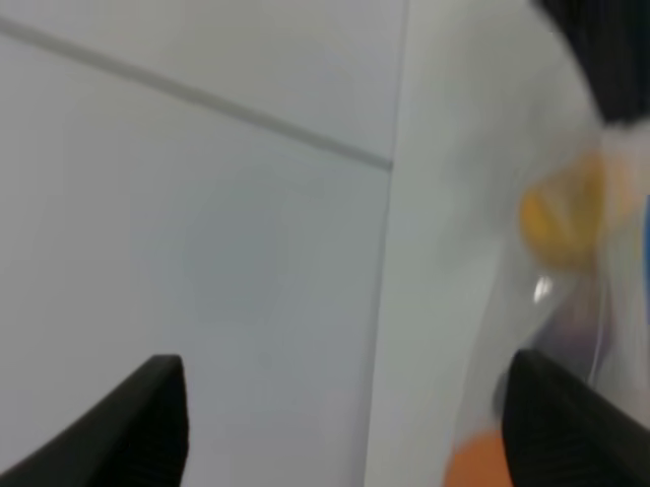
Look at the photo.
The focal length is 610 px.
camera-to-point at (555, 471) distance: 0.101 meters
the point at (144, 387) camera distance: 0.104 meters
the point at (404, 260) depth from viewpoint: 0.684 meters
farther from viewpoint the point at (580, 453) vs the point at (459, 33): the point at (459, 33)
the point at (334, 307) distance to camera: 0.652 meters
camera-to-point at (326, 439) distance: 0.628 meters
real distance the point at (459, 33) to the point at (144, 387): 0.672 meters
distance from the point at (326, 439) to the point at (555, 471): 0.552 meters
